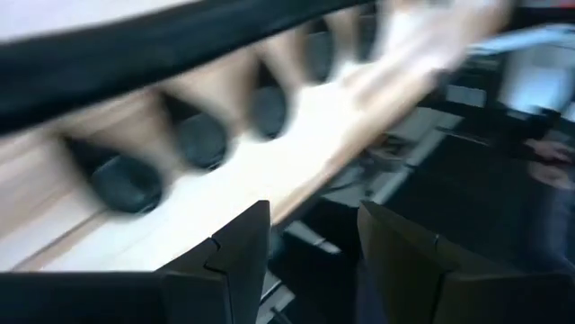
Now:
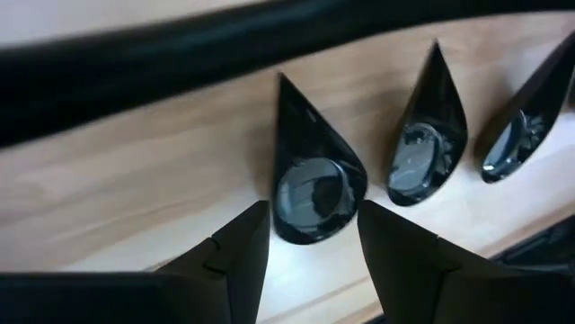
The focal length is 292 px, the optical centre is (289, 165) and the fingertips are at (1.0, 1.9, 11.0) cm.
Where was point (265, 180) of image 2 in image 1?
[84, 181]
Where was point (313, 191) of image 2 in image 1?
[126, 179]
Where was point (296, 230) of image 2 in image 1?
[128, 206]
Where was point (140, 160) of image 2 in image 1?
out of view
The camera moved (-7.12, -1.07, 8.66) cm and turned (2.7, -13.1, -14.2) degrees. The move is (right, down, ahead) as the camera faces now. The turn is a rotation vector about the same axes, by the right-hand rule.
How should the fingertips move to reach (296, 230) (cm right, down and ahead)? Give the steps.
Same point in image 1: (128, 206)
Lens distortion: small
Corrected for the turn = (128, 206) rotated by (-2.7, 13.1, 14.2) degrees = (199, 186)
Parallax in x = 199 - 296 = -97 px
Pixels from centre = 199 - 289 = -90 px
Depth = (focal length * move right - pixels from centre * move ahead) / parallax = (292 * (-7.12) - (-90) * 8.66) / (-97) = (-2079.04 - (-779.4)) / (-97) = -1299.64 / (-97) = 13.4 cm
Right of the camera = (x - centre x) * depth / focal length = (296 - 289) * 13.4 / 292 = 0.3 cm
Down from the camera = (y - centre y) * depth / focal length = (230 - 165) * 13.4 / 292 = 3.0 cm
Offset = (right, down, depth) - fingertips = (0.3, 3.0, 13.4) - (1.0, 1.9, 11.0) = (-0.7, 1.1, 2.4) cm
Between the fingers? no
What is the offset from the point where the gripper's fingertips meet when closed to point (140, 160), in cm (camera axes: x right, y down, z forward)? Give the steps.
Same point in image 1: out of view, so can't triangulate
Depth: about 11.2 cm
Right of the camera = (x - centre x) * depth / focal length = (140 - 289) * 11.2 / 292 = -5.7 cm
Down from the camera = (y - centre y) * depth / focal length = (160 - 165) * 11.2 / 292 = -0.2 cm
Offset = (right, down, depth) - fingertips = (-5.7, -0.2, 11.2) - (1.0, 1.9, 11.0) = (-6.7, -2.1, 0.2) cm
Between the fingers? no
